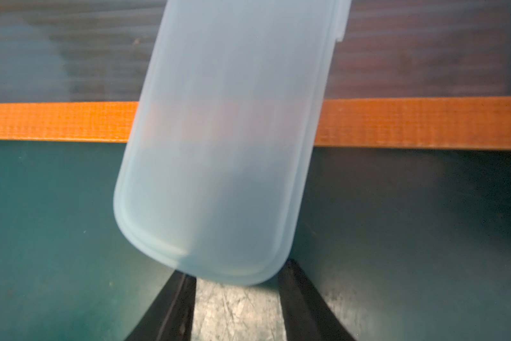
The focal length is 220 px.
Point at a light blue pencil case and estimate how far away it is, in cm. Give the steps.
Position in the image: (224, 138)
Edges: (142, 91), (315, 134)
Apparent span = sqrt((315 - 142)^2 + (134 - 91)^2) = 178 px
Physical span ≈ 8.0 cm
Distance from the camera = focal length * physical span / apparent span = 220 * 8.0 / 178 = 9.9 cm
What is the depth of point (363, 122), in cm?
10.0
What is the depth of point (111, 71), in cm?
13.3
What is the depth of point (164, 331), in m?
0.061
